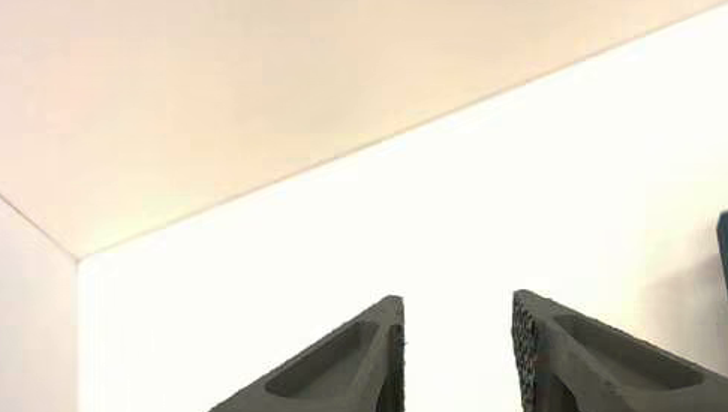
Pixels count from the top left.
Prompt: Looking at this photo, what's the depth of the spot at (658,155) in m?
Response: ~0.523 m

Prompt: Say the depth of the spot at (613,262). In m, please.
Response: ~0.484 m

Prompt: Give the depth of the spot at (445,155) relative to the camera. In m, please.
Response: ~0.587 m

Prompt: I'm trying to figure out how much farther back the spot at (327,214) is than the spot at (502,405). Any idea in m?
Response: ~0.138 m

Prompt: Identify the one closer to the camera: the spot at (674,261) or the spot at (316,228).
Response: the spot at (674,261)

Prompt: The spot at (613,262) and the spot at (658,155): distance in m?
Response: ~0.110 m

